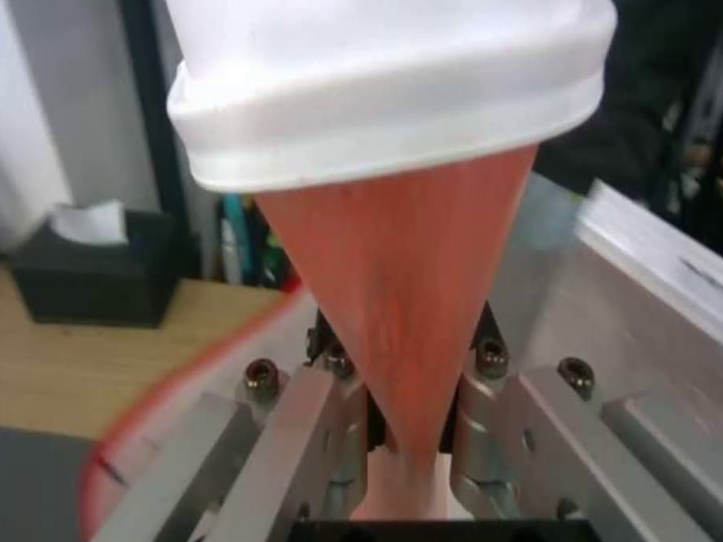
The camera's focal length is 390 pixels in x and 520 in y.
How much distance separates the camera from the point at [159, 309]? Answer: 24.1 inches
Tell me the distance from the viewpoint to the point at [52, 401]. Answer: 20.4 inches
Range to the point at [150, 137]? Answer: 27.9 inches
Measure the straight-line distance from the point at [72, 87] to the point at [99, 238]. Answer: 7.4 inches
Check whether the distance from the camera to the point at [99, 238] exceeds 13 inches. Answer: yes
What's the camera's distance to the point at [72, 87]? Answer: 23.9 inches
